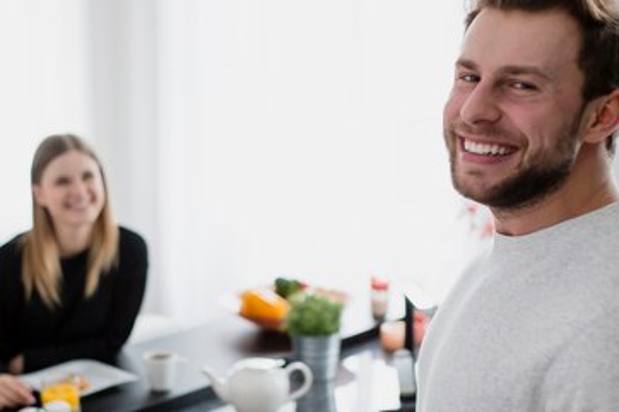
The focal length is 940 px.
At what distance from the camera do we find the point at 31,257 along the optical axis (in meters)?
2.61

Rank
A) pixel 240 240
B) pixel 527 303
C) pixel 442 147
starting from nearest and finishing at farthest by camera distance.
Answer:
pixel 527 303, pixel 442 147, pixel 240 240

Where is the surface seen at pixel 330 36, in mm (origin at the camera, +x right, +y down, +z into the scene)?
(83, -680, 3825)

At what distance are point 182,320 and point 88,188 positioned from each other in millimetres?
1952

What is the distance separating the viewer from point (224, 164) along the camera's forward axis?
168 inches

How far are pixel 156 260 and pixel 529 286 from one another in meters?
3.62

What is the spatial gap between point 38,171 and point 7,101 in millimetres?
2637

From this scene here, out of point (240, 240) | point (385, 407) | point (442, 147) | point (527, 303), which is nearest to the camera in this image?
point (527, 303)

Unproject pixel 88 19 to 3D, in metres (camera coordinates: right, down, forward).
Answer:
(-1.11, -0.94, 4.68)

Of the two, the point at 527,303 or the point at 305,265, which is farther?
the point at 305,265

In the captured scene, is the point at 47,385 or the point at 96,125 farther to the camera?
the point at 96,125

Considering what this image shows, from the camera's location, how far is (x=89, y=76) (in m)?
4.75

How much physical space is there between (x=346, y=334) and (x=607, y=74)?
65.7 inches

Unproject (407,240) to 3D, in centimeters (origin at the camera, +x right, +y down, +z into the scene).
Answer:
(38, 13, 366)

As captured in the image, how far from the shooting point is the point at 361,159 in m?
3.80

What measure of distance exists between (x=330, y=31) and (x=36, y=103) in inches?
75.3

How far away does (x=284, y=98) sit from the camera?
4023 mm

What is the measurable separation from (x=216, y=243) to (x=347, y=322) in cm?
159

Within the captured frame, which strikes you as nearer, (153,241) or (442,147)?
(442,147)

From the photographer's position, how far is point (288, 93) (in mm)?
4005

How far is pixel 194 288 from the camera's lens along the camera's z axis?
4.43 meters

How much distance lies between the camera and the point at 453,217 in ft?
11.6

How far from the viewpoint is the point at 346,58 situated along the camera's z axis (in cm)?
379
